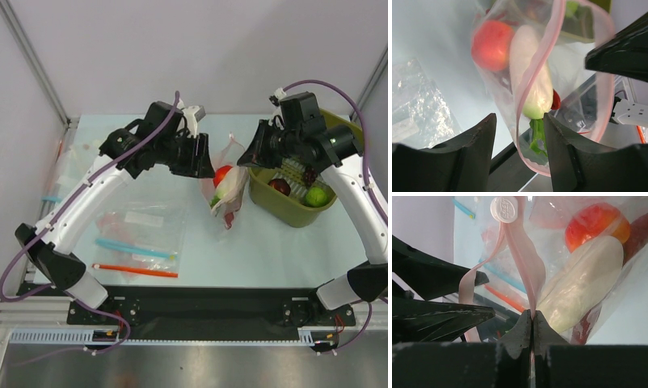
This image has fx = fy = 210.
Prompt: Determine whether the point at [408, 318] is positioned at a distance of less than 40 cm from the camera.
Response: yes

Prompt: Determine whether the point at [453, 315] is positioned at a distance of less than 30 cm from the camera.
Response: yes

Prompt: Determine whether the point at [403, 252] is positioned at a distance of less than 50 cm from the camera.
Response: yes

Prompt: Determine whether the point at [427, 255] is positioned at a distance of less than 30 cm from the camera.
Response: yes

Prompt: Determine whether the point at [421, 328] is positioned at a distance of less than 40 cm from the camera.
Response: yes

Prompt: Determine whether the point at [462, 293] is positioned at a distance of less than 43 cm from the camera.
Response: yes

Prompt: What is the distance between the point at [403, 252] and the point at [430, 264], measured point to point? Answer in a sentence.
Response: The Euclidean distance from the point at [403, 252] to the point at [430, 264] measures 2.5 cm.

